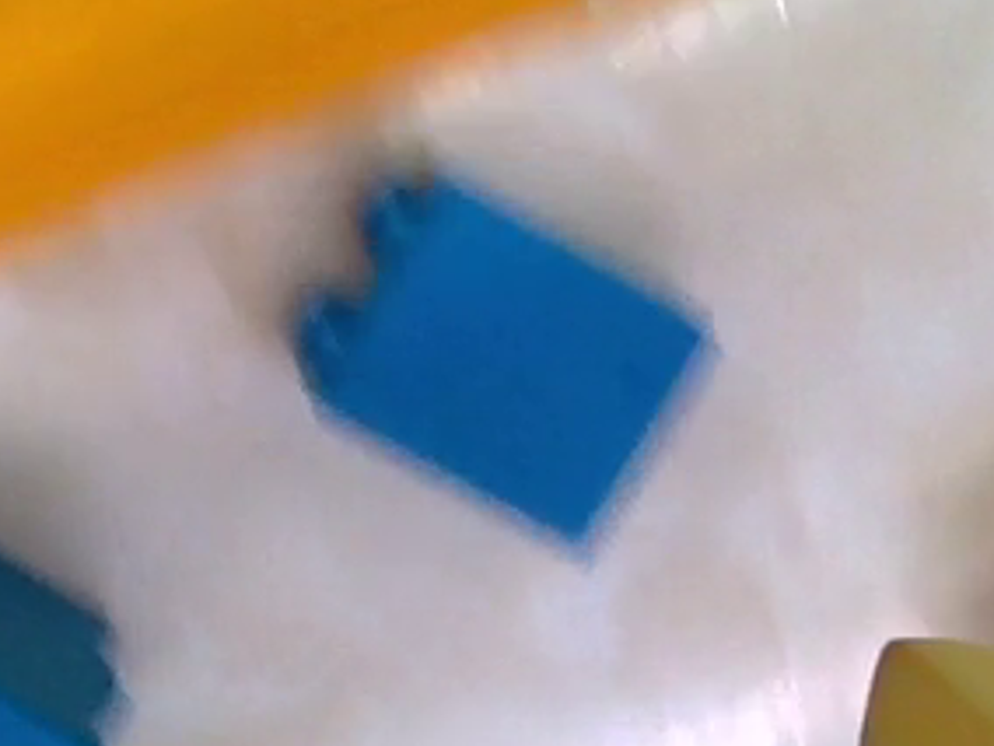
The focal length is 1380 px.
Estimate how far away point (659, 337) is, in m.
0.160
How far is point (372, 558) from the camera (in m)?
0.177
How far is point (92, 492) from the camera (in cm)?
17.3
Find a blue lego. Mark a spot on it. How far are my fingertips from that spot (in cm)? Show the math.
Where the fingertips would meet: pixel (366, 703), depth ≈ 9.4 cm
Blue lego: pixel (498, 355), depth ≈ 15.9 cm
Forward = object depth - fingertip depth = 15.9 - 9.4 = 6.5 cm
Right of the fingertips ≈ 1.6 cm
Down from the fingertips ≈ -1.6 cm
Distance = √(forward² + right² + down²) = √(6.5² + 1.6² + (-1.6)²) = 6.9 cm
